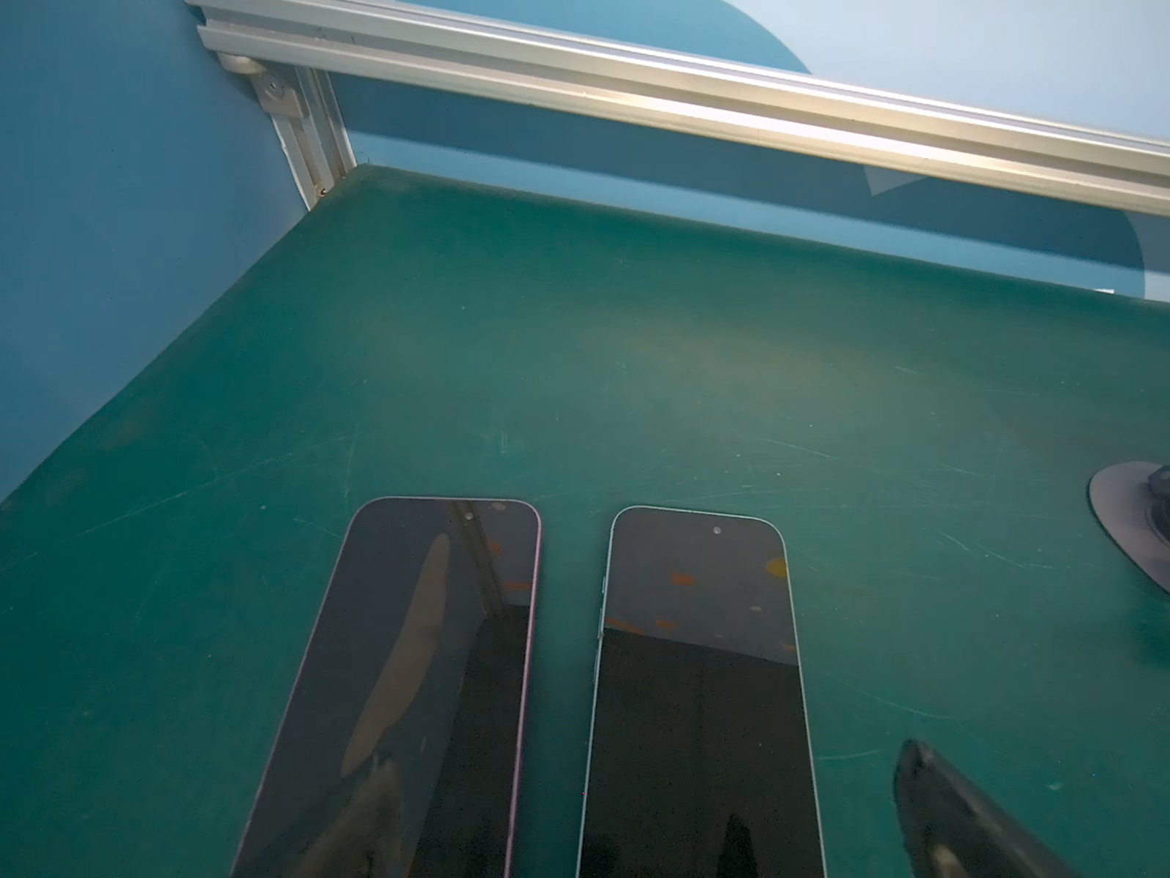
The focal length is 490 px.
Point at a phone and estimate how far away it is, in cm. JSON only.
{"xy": [702, 784], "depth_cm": 15.3}
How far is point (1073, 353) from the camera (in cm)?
32.6
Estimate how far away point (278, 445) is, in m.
0.21
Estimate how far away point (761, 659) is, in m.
0.18
